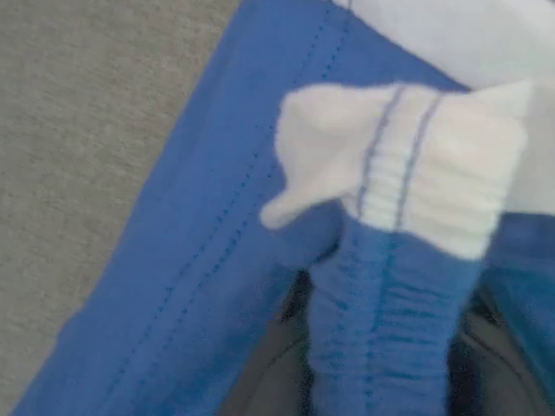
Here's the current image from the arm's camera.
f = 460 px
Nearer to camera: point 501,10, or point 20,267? point 501,10
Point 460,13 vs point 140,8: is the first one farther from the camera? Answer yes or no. no
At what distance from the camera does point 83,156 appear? about 13.2 centimetres
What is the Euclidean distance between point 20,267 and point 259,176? about 7.4 centimetres
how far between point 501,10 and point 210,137 about 7.3 centimetres
